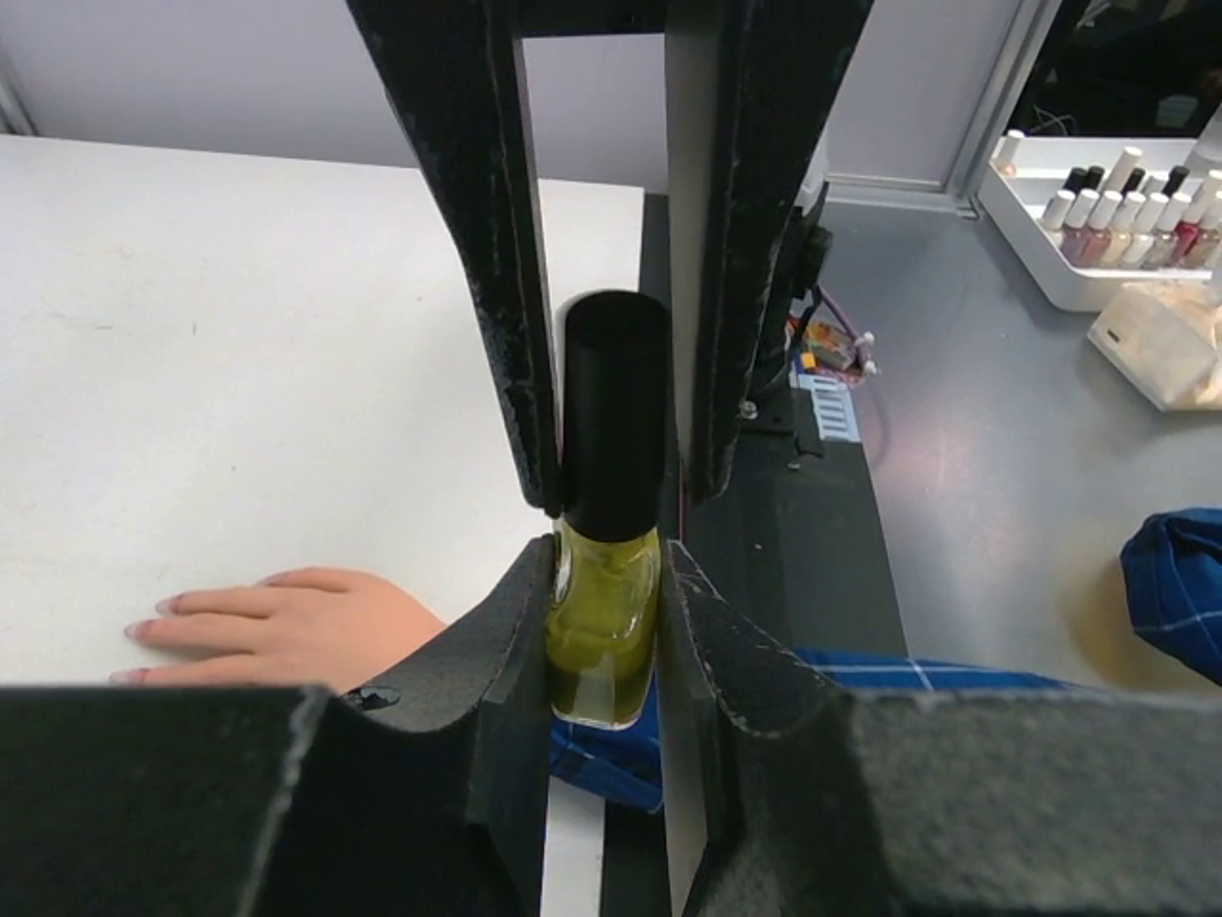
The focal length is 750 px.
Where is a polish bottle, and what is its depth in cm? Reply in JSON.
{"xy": [604, 621], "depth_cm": 11.8}
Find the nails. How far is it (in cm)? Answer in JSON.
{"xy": [140, 627], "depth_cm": 40.1}
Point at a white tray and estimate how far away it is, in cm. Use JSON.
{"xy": [1041, 260], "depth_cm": 67.6}
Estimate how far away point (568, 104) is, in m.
0.755
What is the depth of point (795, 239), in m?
0.471
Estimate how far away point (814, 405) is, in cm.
55.7
